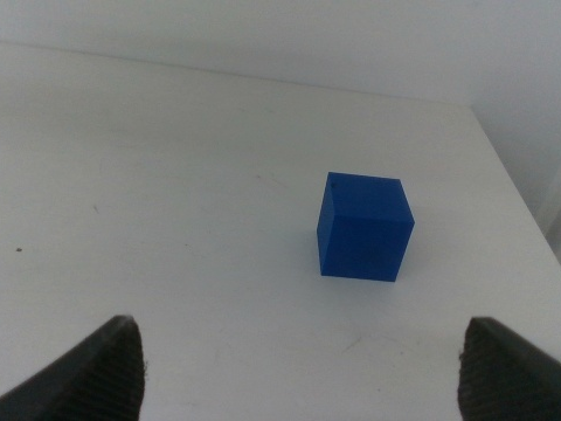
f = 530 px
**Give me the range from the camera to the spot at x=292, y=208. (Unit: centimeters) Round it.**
42 centimeters

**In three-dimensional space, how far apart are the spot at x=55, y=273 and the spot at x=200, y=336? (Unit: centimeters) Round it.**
10 centimeters

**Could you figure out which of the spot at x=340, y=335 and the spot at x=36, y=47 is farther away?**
the spot at x=36, y=47

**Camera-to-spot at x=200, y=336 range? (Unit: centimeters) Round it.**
30 centimeters

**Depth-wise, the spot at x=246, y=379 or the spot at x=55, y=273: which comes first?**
the spot at x=246, y=379

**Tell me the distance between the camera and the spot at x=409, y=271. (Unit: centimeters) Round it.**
38 centimeters

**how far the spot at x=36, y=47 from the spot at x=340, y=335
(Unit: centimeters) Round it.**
49 centimeters

